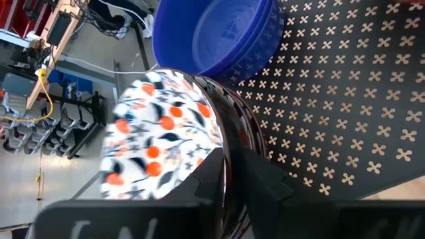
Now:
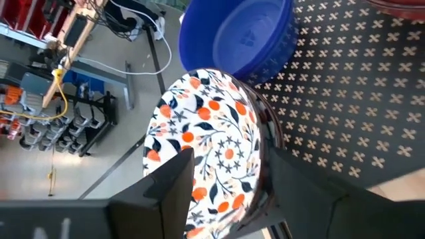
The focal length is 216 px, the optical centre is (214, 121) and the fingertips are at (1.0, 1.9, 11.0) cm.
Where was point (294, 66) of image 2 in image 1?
[280, 60]
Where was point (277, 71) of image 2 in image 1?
[262, 66]
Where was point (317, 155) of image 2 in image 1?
[307, 159]
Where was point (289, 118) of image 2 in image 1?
[275, 118]
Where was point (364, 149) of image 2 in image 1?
[358, 153]
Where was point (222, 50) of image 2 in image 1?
[202, 45]
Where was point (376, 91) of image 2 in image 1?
[371, 87]
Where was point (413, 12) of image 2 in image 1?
out of view
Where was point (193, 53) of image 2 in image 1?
[170, 50]
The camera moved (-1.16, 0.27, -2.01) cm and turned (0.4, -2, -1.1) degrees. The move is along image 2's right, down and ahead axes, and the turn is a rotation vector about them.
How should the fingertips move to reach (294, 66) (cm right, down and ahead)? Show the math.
Same point in image 1: (280, 60)
Lens distortion: small
Without the rotation = (280, 60) rotated by (-0.4, 2, 1.1) degrees = (289, 62)
Disparity in x = 289 − 294 = -5 px, too small to triangulate
Estimated depth ≈ 19.2 cm
Right of the camera = (x − centre x) × depth ÷ focal length = (294 − 214) × 19.2 ÷ 216 = 7.1 cm
Down from the camera = (y − centre y) × depth ÷ focal length = (66 − 121) × 19.2 ÷ 216 = -4.9 cm
Offset = (right, down, depth) − fingertips = (7.1, -4.9, 19.2) − (1.0, 1.9, 11.0) = (6.1, -6.8, 8.2) cm
Between the fingers? no
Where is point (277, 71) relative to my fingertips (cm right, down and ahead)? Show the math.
Same point in image 1: (262, 66)
Lens distortion: small
Without the rotation = (262, 66) rotated by (-0.4, 2, 1.1) degrees = (271, 68)
Disparity in x = 271 − 277 = -6 px, too small to triangulate
Estimated depth ≈ 19.3 cm
Right of the camera = (x − centre x) × depth ÷ focal length = (277 − 214) × 19.3 ÷ 216 = 5.6 cm
Down from the camera = (y − centre y) × depth ÷ focal length = (71 − 121) × 19.3 ÷ 216 = -4.5 cm
Offset = (right, down, depth) − fingertips = (5.6, -4.5, 19.3) − (1.0, 1.9, 11.0) = (4.6, -6.4, 8.3) cm
Between the fingers? no
